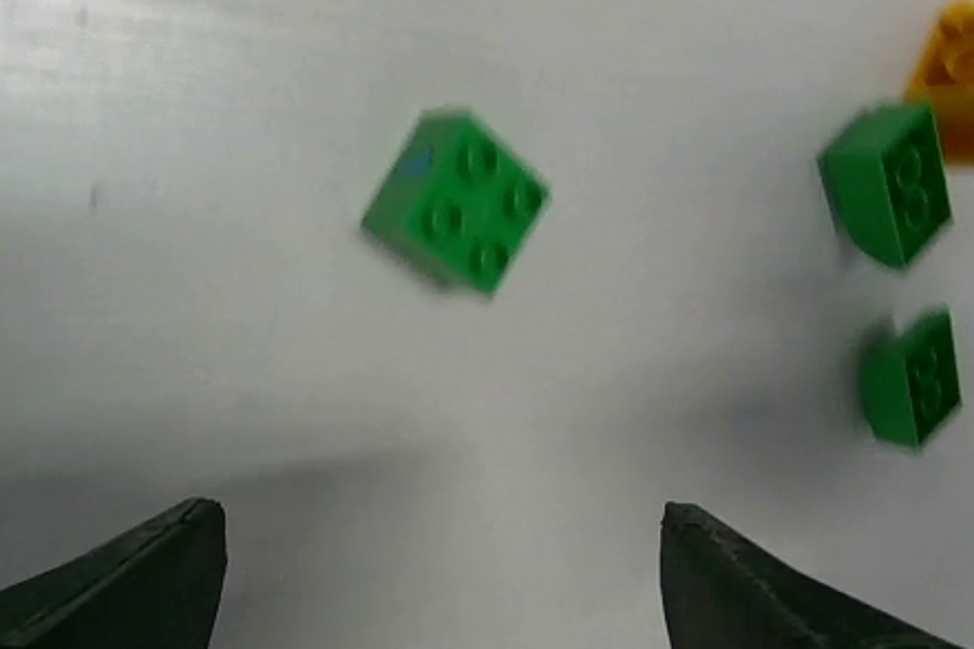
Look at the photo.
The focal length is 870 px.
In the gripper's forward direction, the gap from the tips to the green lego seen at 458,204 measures 7.9 cm.
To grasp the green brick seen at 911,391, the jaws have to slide right.
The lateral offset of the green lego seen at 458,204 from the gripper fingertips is 0.2 cm right.
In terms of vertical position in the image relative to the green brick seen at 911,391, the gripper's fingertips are further down.
